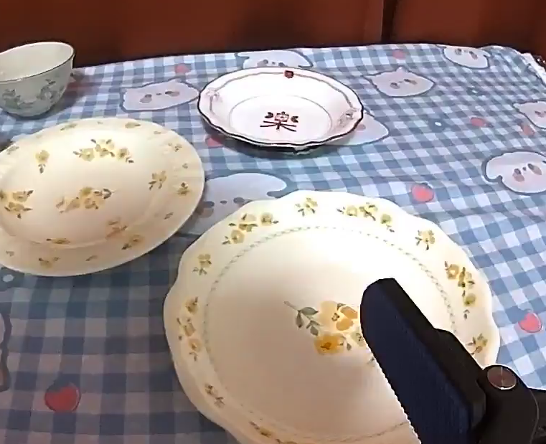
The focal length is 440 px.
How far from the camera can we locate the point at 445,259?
0.314m

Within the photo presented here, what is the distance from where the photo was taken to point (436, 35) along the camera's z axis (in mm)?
685

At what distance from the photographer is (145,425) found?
0.782 feet

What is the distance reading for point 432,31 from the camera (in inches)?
26.74

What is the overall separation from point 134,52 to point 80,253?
0.422 metres

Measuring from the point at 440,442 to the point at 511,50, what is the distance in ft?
2.630

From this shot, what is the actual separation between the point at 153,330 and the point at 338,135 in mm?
248

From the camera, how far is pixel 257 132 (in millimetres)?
468

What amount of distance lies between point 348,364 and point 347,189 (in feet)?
0.588

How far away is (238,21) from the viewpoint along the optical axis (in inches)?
23.81

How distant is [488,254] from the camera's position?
1.182ft

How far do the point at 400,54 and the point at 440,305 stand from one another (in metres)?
0.482

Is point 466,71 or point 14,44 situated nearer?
point 14,44

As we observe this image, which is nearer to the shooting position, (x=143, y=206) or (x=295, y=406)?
(x=295, y=406)

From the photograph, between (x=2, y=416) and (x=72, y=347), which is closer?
(x=2, y=416)

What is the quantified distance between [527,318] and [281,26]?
524 mm

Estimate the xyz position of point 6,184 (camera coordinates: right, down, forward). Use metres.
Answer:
(-0.237, -0.028, 0.344)

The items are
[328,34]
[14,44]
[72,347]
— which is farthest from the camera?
[328,34]

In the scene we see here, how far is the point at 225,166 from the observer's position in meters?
0.431

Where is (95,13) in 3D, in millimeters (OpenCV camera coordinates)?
(-243, -294, 537)

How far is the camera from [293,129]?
47.4 cm

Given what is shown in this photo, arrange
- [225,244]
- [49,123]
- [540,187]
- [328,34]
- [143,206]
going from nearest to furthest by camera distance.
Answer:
[225,244] < [143,206] < [540,187] < [49,123] < [328,34]

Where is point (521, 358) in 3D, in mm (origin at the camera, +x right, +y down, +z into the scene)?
(191, 106, 285)
